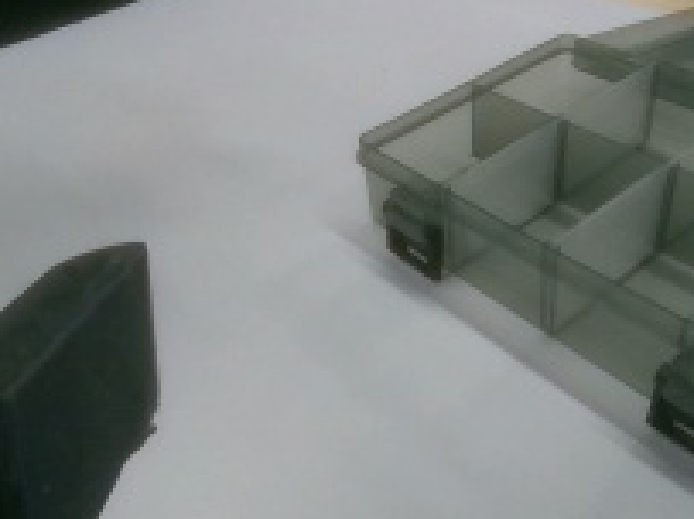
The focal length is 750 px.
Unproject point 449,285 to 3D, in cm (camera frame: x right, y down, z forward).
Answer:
(3.9, 1.0, 28.0)

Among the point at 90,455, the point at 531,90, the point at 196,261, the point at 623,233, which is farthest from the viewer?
the point at 531,90

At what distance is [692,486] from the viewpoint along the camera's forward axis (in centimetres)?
20.7

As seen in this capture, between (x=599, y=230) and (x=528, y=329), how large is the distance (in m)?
0.043

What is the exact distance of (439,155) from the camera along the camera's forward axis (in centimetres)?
32.3

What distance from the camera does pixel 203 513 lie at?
218 mm

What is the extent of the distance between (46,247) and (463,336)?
187 mm

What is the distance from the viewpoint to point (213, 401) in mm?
249

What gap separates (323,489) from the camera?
21.9 cm

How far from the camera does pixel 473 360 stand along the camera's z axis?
25.1 cm

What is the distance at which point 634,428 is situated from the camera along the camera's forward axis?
0.734ft

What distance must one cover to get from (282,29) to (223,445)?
0.330 m

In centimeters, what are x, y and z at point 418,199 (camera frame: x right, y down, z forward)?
(2.6, -2.2, 26.7)

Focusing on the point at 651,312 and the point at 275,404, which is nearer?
the point at 651,312

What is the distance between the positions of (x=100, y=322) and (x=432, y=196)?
199mm

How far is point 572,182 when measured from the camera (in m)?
0.298

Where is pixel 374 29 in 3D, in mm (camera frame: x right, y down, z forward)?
(18, -149, 474)

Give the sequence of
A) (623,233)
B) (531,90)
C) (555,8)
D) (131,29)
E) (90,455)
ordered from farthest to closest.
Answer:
(131,29), (555,8), (531,90), (623,233), (90,455)

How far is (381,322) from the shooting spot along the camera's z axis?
27.0 centimetres

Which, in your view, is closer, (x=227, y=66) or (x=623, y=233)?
(x=623, y=233)

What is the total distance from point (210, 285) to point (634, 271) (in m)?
0.162

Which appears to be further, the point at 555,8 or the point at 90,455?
the point at 555,8

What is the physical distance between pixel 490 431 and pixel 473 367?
1.05 inches
